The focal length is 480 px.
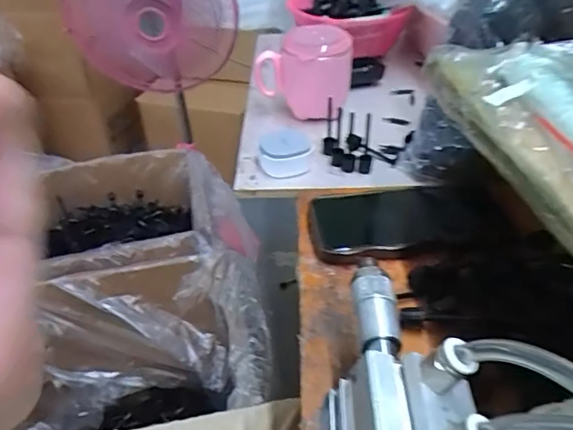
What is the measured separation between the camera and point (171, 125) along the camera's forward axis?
1628 mm

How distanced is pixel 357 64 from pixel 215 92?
0.999m

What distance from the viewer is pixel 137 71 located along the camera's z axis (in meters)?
1.095

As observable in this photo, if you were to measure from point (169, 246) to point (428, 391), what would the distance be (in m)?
0.683

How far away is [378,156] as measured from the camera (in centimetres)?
51.5

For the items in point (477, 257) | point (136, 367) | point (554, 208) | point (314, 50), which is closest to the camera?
point (554, 208)

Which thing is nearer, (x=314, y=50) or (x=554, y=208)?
(x=554, y=208)

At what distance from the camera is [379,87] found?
0.644 metres

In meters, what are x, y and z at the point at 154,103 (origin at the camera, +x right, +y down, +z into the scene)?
(-0.444, -0.375, 1.613)

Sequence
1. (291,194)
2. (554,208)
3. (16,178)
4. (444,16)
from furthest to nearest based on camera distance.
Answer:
(444,16) > (291,194) > (554,208) > (16,178)

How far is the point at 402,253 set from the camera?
1.242ft

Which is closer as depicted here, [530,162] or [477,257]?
[530,162]

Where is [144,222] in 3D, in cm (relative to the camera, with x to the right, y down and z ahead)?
(-30.9, 1.7, 103.9)

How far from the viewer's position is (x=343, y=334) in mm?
329

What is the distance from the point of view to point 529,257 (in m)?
0.366

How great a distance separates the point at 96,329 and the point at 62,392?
0.372ft

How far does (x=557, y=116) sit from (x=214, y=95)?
145.1 centimetres

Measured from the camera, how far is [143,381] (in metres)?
0.836

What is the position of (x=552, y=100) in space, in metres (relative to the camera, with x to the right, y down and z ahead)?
(0.137, -0.059, 0.248)

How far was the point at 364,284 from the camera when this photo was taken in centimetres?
26.5

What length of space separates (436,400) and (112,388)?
29.08 inches

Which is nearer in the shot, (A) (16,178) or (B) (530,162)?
(A) (16,178)

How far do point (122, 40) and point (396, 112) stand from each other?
0.707 m
